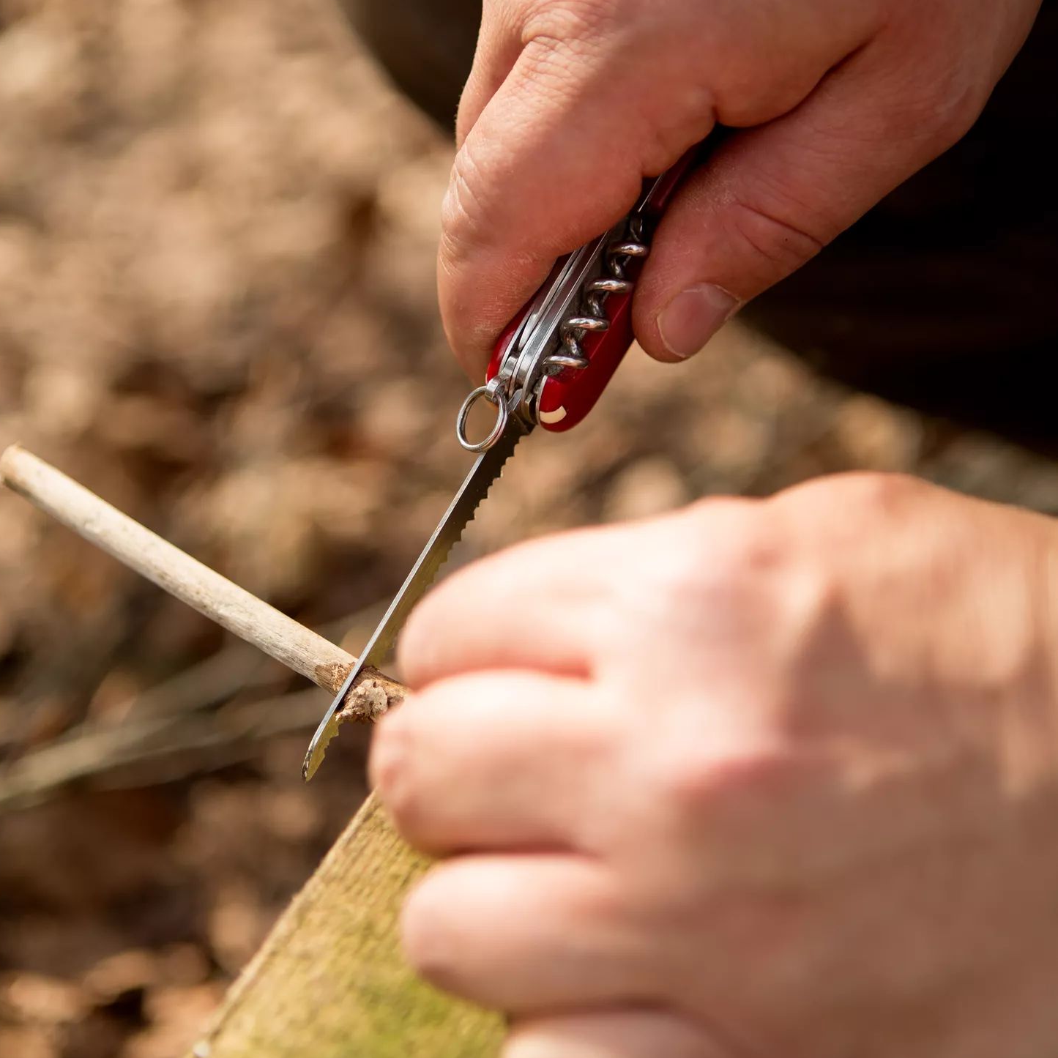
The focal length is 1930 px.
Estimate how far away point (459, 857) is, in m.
0.24
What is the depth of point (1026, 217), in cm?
41.3
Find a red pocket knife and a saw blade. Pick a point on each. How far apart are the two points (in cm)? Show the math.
Red pocket knife: pixel (529, 394), depth ≈ 33.1 cm
Saw blade: pixel (418, 582), depth ≈ 32.8 cm
Offset in the image plane ≈ 3.7 cm
Depth offset = 33.1 − 32.8 = 0.3 cm
Total distance = √(offset in the image plane² + depth offset²) = √(3.7² + 0.3²) = 3.7 cm
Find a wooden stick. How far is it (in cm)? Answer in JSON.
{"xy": [193, 580], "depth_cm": 30.5}
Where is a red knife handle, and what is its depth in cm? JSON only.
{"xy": [594, 344], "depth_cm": 33.3}
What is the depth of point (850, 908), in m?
0.23
